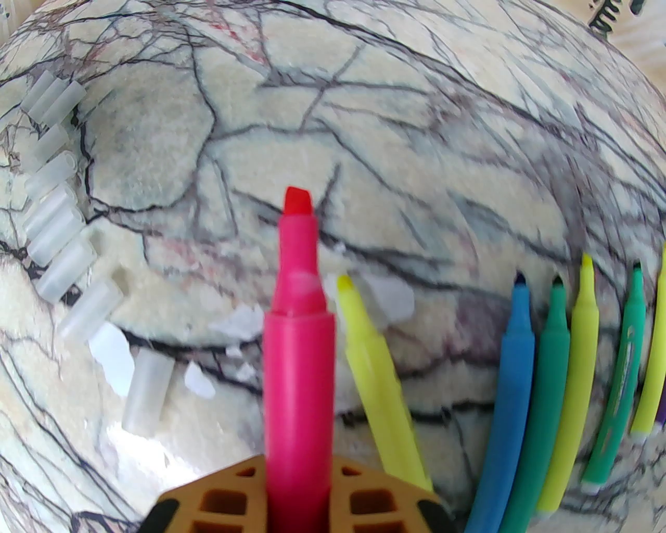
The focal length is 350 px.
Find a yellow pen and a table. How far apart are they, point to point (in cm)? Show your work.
Yellow pen: pixel (373, 373), depth ≈ 11.5 cm
Table: pixel (416, 129), depth ≈ 15.0 cm
Difference across the image ≈ 10.7 cm
Depth difference = 15.0 - 11.5 = 3.5 cm
Distance = √(difference across the image² + depth difference²) = √(10.7² + 3.5²) = 11.3 cm
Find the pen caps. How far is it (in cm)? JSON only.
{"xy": [54, 245], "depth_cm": 14.5}
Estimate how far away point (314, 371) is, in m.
0.064
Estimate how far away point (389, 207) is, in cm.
14.1
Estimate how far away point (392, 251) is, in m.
0.137
